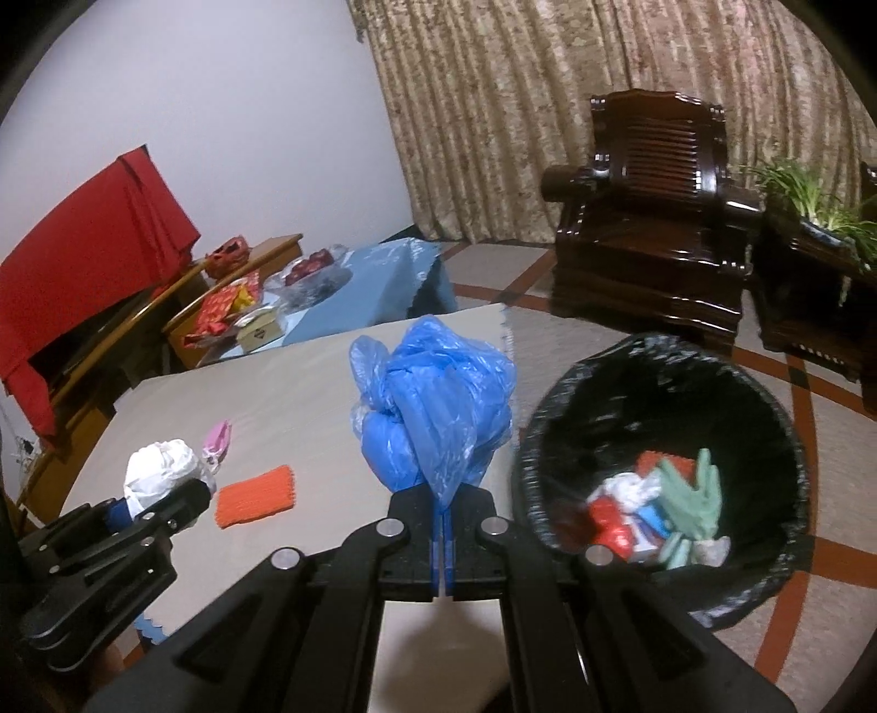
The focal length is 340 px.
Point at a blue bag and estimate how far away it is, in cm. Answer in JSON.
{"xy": [433, 412], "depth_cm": 12.4}
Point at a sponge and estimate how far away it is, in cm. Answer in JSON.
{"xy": [269, 493], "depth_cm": 37.5}
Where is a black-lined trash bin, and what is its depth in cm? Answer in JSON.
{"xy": [656, 392], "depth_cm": 36.8}
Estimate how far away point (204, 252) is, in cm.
145.6
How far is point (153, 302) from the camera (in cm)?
97.6
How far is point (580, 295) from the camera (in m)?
1.257
